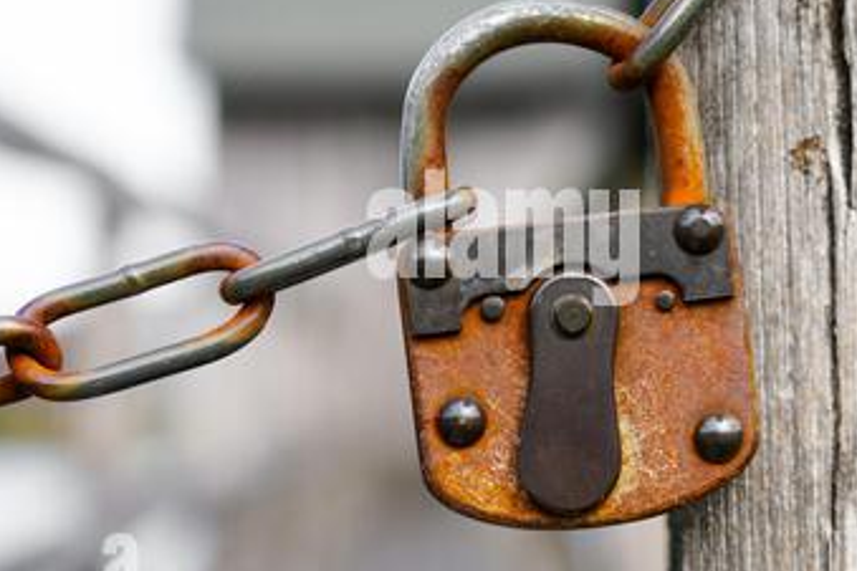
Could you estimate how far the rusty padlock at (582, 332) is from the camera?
About 25.4 centimetres
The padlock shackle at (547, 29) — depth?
About 25.3 centimetres
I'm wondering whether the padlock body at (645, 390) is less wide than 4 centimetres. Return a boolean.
False
